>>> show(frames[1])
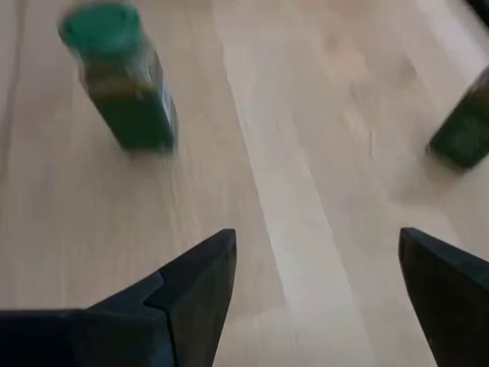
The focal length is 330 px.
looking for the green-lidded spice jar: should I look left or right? left
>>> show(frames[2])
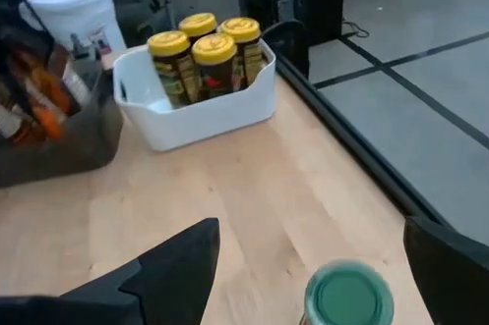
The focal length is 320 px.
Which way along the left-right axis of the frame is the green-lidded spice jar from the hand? right
